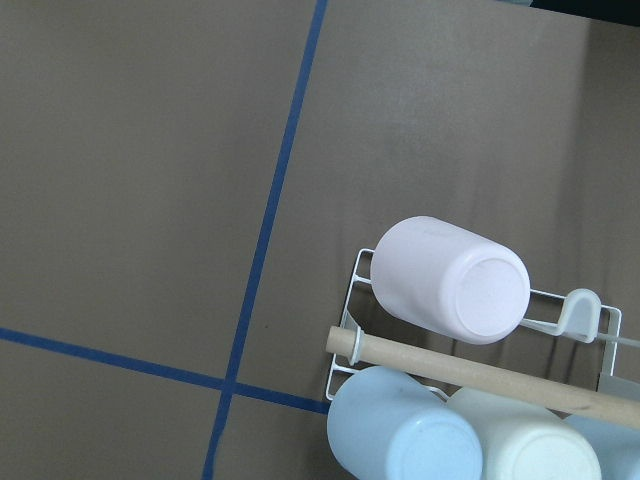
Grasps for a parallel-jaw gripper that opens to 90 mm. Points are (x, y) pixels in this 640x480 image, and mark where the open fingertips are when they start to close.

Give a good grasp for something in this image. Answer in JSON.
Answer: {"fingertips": [[408, 336], [482, 223]]}

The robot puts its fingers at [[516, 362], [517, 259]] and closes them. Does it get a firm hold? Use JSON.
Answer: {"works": false, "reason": "slips"}

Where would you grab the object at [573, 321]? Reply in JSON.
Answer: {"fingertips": [[505, 298], [607, 325]]}

